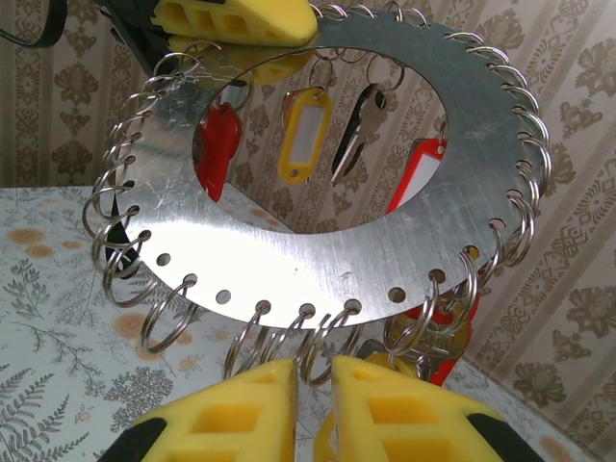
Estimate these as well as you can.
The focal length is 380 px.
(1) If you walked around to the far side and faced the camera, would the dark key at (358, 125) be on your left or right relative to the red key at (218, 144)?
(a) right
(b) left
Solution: b
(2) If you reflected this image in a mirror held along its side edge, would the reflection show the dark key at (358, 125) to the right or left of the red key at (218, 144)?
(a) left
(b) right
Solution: a
